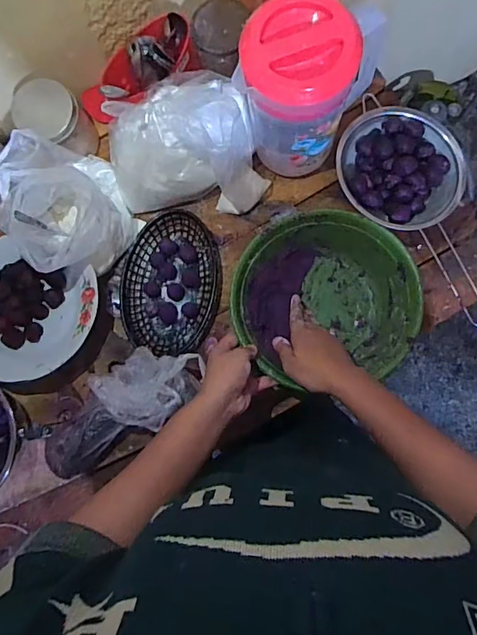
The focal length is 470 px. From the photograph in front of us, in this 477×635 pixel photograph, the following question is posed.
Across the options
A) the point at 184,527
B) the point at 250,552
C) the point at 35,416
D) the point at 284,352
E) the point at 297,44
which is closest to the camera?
the point at 250,552

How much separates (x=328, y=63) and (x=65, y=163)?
1.370 feet

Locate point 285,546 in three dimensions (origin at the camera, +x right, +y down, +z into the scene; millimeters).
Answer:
(28, 138, 282)

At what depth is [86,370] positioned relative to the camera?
683mm

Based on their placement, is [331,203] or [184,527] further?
[331,203]

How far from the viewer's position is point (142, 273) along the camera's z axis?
0.710m

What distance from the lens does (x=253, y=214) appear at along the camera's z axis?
0.718 m

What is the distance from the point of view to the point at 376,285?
0.679 meters

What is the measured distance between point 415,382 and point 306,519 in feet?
4.023

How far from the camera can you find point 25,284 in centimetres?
66.5

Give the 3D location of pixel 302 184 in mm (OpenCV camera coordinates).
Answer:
(96, -200, 706)

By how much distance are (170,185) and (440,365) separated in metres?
1.090

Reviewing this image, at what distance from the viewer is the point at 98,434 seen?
62.7cm

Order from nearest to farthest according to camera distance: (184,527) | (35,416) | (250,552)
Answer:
(250,552), (184,527), (35,416)

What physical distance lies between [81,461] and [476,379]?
1222 mm

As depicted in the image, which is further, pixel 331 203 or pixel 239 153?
pixel 331 203

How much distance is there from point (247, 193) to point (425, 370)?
0.971 m

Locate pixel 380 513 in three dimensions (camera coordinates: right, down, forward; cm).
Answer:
(9.4, 13.1, 31.3)

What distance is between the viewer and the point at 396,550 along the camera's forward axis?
0.913 ft

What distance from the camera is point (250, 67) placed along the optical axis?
0.503m

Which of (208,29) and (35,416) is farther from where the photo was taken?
(35,416)

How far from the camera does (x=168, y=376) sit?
1.970ft

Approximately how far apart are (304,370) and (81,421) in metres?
0.304
